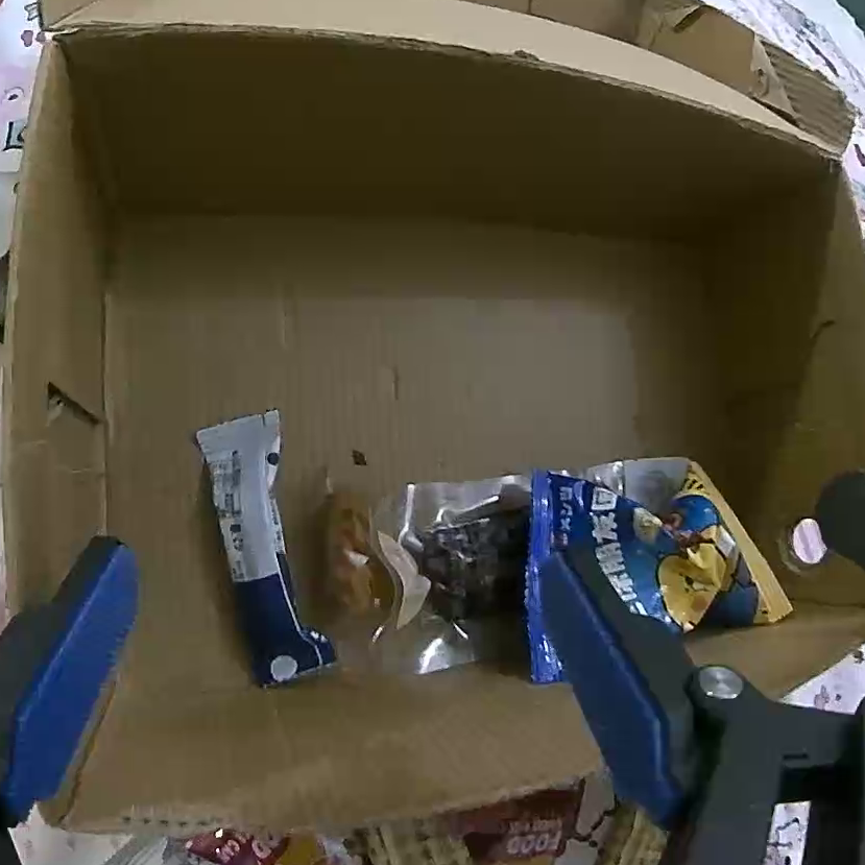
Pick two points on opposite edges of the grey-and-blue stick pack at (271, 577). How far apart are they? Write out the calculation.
Real span ≈ 9.0 cm
Endpoints: (234, 419), (296, 678)
Span in pixels = √((296 - 234)² + (678 - 419)²) = 266 px
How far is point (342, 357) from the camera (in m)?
0.232
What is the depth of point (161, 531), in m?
0.207
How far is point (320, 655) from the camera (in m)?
0.198
